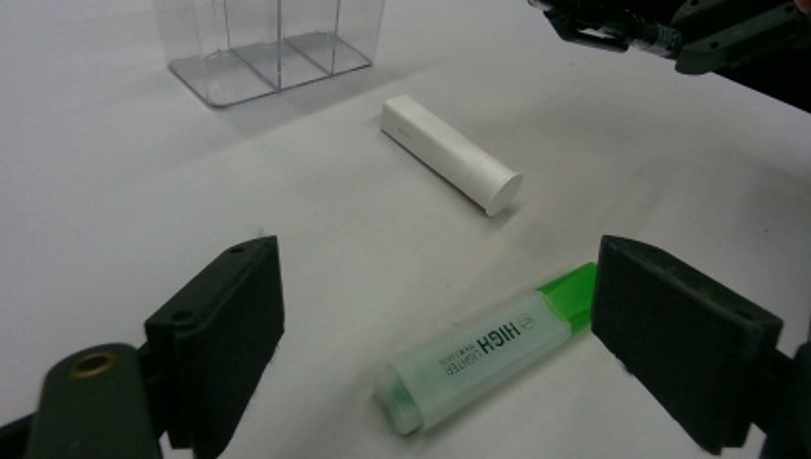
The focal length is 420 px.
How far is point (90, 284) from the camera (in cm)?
15.2
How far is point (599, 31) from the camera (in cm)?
15.9
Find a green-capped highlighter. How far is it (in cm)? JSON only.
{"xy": [442, 373], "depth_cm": 14.2}
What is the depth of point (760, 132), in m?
0.371
